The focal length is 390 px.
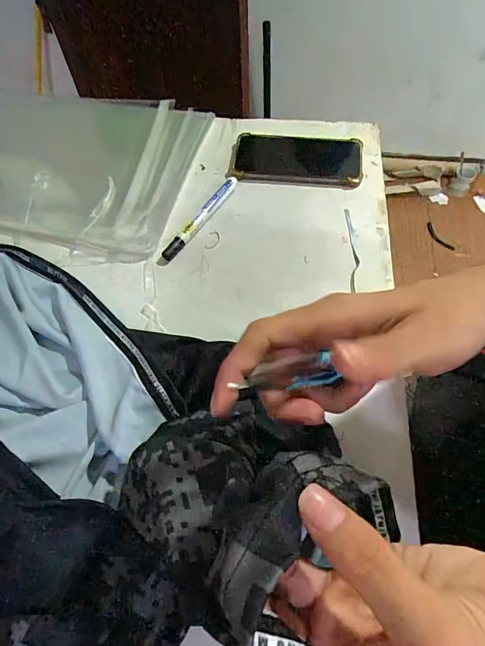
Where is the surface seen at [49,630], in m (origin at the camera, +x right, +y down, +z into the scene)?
(-0.135, 0.216, 0.277)

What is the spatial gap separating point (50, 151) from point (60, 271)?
0.382 meters

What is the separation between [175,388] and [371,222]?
0.972 feet

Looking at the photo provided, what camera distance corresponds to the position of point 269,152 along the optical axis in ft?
1.779

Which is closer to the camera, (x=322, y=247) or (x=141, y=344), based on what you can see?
(x=141, y=344)

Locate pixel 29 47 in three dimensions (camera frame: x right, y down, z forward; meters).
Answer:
(-0.289, -0.374, 0.536)

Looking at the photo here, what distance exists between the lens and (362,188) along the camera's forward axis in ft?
1.608

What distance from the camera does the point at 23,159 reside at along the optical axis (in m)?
0.706

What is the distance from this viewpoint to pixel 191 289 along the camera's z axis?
1.403ft

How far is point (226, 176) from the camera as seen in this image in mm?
506

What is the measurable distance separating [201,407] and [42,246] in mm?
287

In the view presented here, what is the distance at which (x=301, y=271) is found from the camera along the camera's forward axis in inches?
17.19

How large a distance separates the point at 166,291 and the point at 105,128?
376mm

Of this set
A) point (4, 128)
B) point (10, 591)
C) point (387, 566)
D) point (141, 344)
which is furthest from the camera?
point (4, 128)

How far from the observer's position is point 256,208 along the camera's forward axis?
48.7cm

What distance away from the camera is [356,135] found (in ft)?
1.715

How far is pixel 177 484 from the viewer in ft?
0.778

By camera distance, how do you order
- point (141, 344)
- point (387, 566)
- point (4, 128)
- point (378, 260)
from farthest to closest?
point (4, 128), point (378, 260), point (141, 344), point (387, 566)

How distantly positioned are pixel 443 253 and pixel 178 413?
155.6 cm

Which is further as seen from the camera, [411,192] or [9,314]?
[411,192]

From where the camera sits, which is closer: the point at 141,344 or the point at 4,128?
the point at 141,344

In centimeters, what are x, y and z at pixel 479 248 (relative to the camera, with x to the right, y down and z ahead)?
(96.2, -30.1, 160.5)

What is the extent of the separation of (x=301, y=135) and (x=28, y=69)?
15.93 inches
